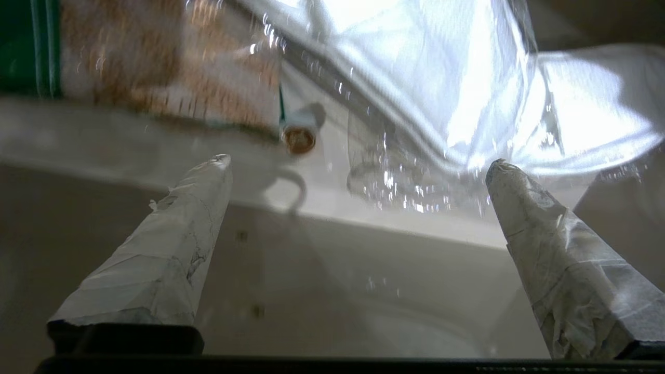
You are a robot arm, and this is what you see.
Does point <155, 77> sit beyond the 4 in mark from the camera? yes
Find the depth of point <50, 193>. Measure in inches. 7.7 in
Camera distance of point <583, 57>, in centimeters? 25.8 cm
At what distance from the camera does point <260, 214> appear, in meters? 0.254 m
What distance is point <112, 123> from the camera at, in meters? 0.197 m
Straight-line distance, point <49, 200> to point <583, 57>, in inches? 15.0 in
